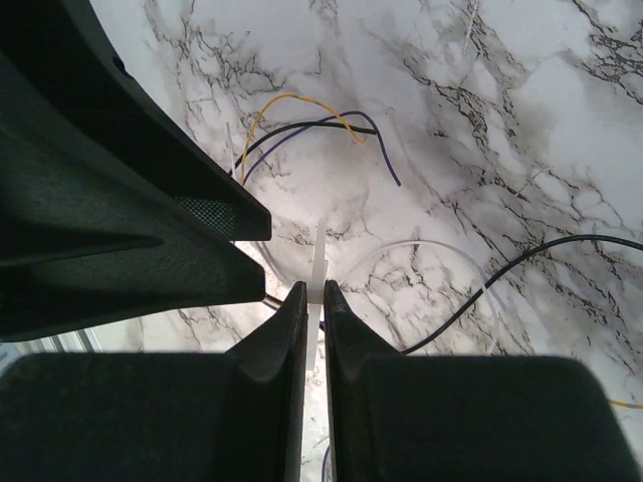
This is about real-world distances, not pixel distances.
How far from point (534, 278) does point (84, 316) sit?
20.4cm

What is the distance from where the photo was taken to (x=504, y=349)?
0.214 meters

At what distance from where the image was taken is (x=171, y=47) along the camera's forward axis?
0.274 m

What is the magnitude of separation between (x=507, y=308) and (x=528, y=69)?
12.7cm

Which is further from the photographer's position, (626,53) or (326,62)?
(326,62)

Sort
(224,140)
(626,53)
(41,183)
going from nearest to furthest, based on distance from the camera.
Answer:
(41,183) < (626,53) < (224,140)

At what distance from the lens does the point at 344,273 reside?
24.1 cm

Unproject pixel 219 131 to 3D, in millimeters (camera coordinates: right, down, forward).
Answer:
(-70, -75, 264)

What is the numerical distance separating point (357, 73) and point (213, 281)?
17.0cm

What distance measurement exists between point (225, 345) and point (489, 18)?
0.254 metres

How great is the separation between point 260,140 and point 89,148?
158mm

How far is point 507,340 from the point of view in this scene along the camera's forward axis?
0.699 feet

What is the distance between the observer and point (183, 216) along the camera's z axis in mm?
109

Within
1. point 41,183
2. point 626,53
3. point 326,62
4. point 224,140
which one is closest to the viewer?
point 41,183

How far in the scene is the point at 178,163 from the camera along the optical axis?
14.2 cm

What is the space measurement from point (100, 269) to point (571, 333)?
0.711 ft

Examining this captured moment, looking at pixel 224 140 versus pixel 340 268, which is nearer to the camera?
pixel 340 268

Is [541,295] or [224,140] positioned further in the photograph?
[224,140]

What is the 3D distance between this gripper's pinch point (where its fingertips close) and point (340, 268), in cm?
9.4

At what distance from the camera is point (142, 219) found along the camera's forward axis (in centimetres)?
10.5

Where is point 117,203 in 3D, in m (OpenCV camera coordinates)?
(-0.053, -0.010, 0.101)

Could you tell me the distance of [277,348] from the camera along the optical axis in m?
0.084

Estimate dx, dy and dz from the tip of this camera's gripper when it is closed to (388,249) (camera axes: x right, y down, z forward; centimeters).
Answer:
(4.4, -1.4, 8.3)

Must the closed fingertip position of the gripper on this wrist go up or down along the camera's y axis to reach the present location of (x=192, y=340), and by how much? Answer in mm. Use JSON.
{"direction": "down", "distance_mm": 51}

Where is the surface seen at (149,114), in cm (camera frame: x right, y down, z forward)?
(-6.0, -4.4, 13.4)

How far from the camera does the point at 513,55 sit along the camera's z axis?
207 millimetres

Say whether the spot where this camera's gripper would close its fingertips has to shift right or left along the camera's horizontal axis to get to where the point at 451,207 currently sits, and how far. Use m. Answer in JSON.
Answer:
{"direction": "right", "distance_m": 0.077}
